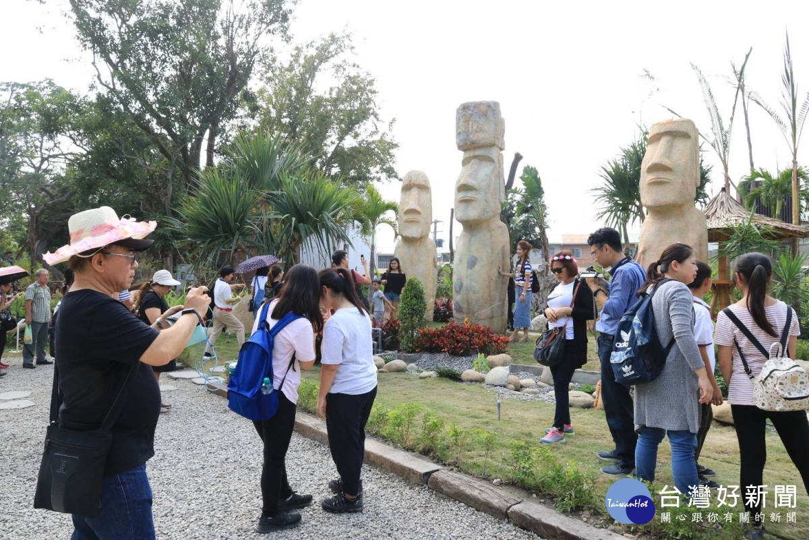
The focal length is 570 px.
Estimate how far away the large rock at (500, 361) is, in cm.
784.0
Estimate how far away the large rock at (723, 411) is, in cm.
507.8
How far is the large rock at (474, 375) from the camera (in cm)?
710.2
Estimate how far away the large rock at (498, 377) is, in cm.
678.9
